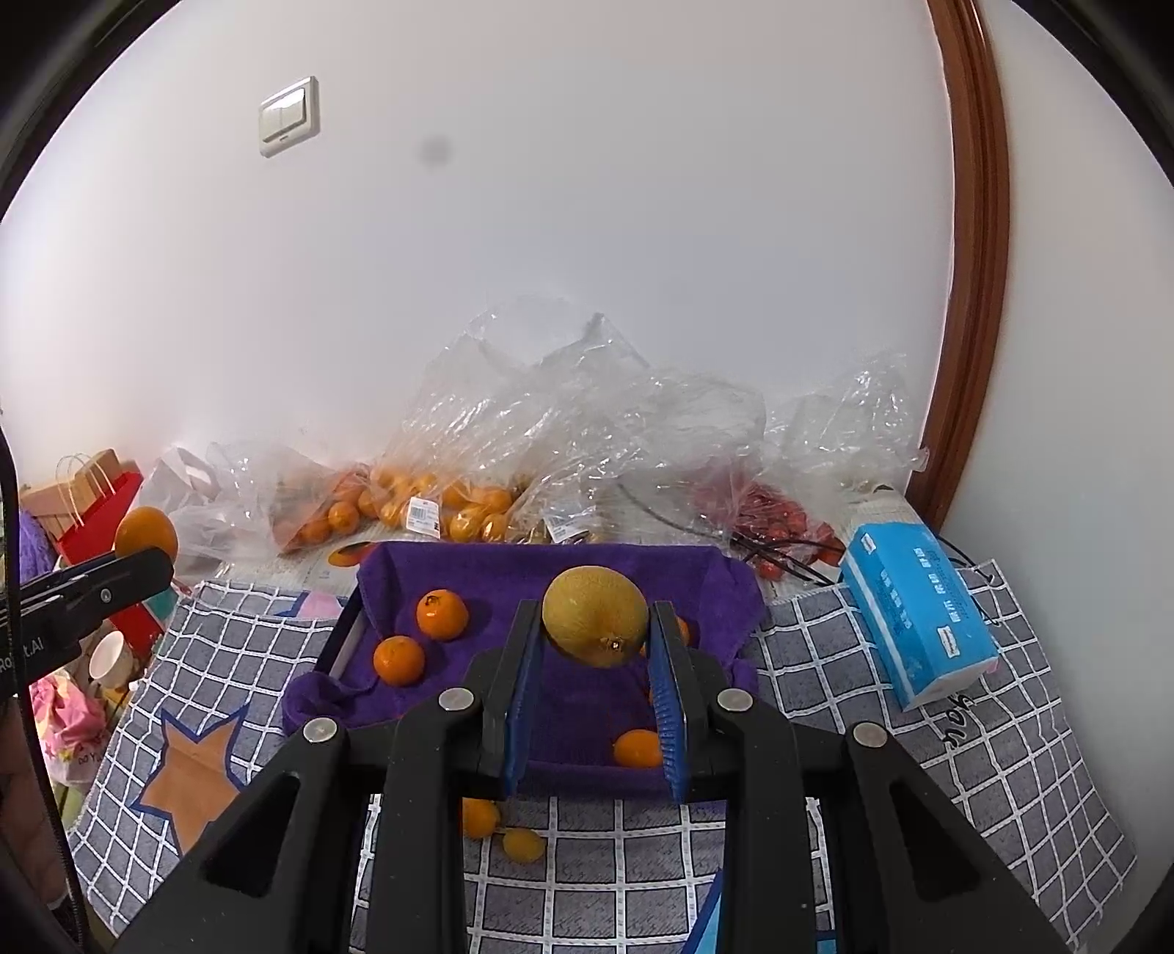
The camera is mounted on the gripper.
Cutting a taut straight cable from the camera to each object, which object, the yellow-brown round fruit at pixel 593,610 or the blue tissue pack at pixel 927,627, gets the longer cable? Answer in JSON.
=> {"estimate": "the blue tissue pack"}
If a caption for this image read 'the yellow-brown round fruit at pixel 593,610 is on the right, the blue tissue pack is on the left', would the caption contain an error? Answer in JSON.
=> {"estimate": "yes"}
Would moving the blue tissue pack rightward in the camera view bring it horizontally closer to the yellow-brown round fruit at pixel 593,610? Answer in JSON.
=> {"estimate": "no"}
